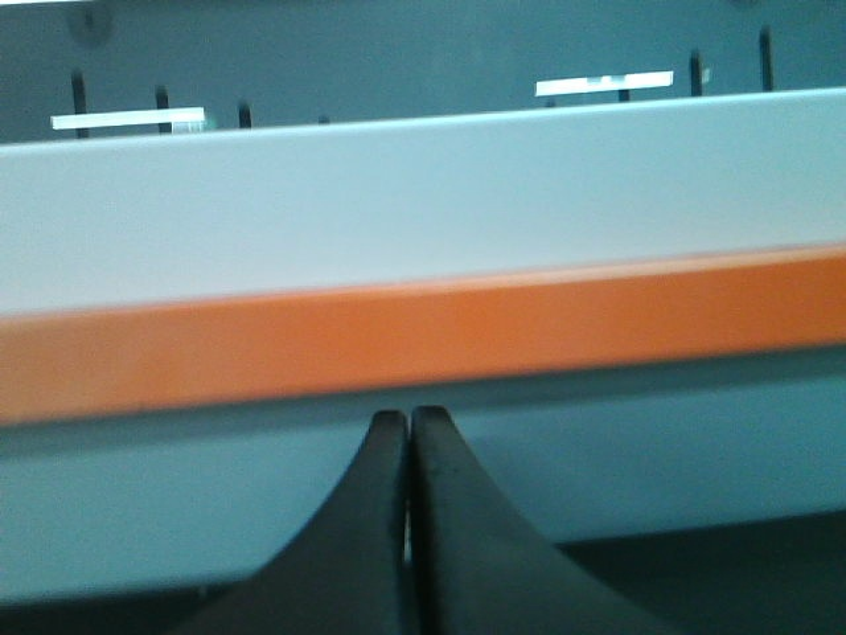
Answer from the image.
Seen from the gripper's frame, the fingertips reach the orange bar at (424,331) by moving 0.4 cm right, 0.4 cm up and 4.2 cm forward.
